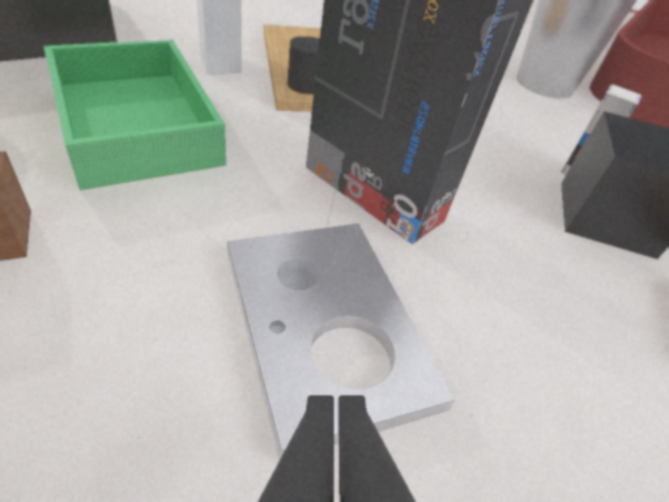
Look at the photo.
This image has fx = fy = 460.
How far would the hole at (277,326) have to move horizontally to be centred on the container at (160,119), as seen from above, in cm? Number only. 19
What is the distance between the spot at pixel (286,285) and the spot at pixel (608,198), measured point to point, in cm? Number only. 18
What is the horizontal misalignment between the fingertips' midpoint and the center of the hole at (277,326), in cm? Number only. 6
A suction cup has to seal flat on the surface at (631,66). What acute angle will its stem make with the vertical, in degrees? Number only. 90
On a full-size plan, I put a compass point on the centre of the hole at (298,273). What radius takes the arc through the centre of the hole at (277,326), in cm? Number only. 3
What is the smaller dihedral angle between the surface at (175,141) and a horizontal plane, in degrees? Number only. 90
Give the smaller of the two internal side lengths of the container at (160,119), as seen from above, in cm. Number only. 7
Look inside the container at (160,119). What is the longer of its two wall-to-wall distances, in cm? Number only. 11
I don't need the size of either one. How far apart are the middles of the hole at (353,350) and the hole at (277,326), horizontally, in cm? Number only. 3
